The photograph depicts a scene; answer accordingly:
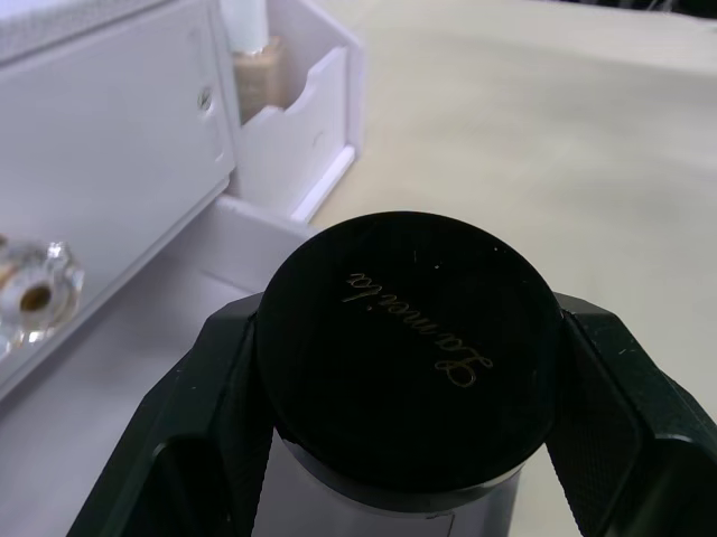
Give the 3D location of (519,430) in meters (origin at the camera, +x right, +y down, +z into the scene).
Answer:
(0.023, 0.024, 0.063)

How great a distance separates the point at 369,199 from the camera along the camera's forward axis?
0.782 ft

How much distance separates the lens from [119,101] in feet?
0.291

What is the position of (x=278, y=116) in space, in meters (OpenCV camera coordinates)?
(-0.029, -0.054, 0.161)

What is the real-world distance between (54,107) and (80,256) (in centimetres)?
2.8

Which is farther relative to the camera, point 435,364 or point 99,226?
point 99,226

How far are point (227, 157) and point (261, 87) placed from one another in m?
0.070

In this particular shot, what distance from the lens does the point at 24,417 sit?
0.122 metres

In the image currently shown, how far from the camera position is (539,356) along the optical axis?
6.9 centimetres

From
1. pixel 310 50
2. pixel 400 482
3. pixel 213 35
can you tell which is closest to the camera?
pixel 400 482

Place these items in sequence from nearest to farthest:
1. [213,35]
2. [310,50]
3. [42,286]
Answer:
[42,286] < [213,35] < [310,50]

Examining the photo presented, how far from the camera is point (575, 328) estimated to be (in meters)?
0.072

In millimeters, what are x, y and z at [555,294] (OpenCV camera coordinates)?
(37, 6, 82)

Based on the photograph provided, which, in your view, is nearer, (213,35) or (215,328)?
(215,328)

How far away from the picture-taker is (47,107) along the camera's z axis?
0.251 ft

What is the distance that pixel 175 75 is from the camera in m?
0.101

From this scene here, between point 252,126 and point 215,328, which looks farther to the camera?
point 252,126

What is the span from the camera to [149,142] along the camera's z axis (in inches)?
3.88

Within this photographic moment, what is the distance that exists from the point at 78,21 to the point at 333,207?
0.522 feet

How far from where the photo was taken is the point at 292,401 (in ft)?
0.214

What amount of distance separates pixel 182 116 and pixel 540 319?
0.300 ft
